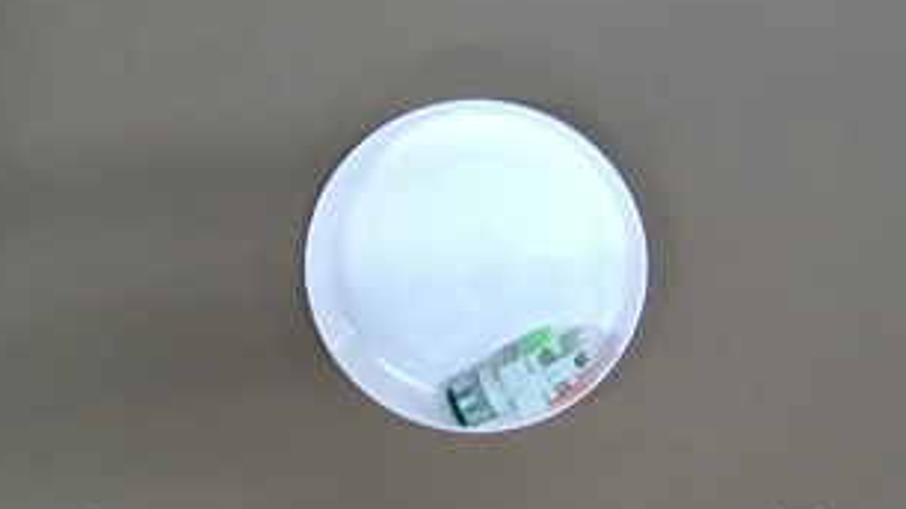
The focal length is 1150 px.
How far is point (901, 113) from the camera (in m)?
0.624
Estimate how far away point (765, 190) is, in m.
0.631
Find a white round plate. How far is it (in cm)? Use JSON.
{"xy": [475, 226], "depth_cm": 63.1}
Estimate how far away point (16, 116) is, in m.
0.626
